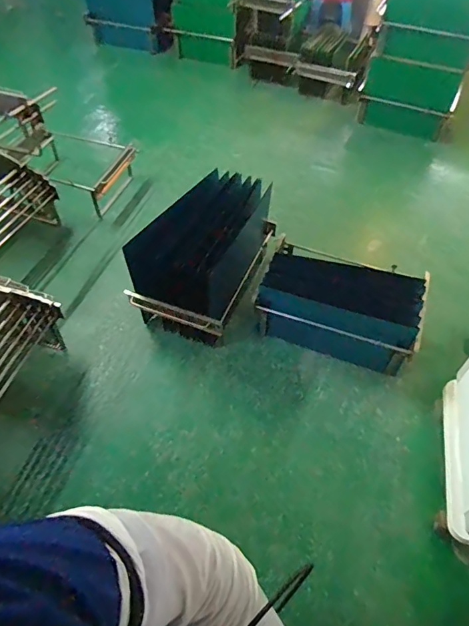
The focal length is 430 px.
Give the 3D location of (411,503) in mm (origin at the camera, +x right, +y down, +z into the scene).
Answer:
(637, 686, 1538)

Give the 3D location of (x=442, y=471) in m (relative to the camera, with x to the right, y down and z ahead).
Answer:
(0.750, 0.571, 1.539)

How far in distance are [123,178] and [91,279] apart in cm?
81.2

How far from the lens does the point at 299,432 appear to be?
5.686ft

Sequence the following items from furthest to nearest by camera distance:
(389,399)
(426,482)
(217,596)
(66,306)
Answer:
(66,306), (389,399), (426,482), (217,596)

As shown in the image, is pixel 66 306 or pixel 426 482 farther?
pixel 66 306

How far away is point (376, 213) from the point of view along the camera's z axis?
2747 millimetres

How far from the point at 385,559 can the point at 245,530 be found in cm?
48.4

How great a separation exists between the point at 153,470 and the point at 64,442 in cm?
36.0

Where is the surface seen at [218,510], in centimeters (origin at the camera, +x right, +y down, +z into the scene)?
(-5.5, 68.5, 149.0)

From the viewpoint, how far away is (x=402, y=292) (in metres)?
1.719

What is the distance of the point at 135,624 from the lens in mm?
279

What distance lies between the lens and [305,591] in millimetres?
1407

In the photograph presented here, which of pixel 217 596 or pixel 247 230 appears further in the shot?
pixel 247 230

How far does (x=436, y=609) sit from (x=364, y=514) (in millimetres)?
337

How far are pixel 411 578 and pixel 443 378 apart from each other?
849mm

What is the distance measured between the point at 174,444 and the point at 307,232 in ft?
4.517

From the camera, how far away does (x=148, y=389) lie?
180.1 centimetres

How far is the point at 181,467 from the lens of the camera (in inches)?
62.47

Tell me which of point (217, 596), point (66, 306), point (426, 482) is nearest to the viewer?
point (217, 596)

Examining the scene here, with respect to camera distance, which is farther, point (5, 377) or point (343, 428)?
point (343, 428)

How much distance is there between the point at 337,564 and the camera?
1.446 meters

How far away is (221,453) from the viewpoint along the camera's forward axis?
1.613 meters
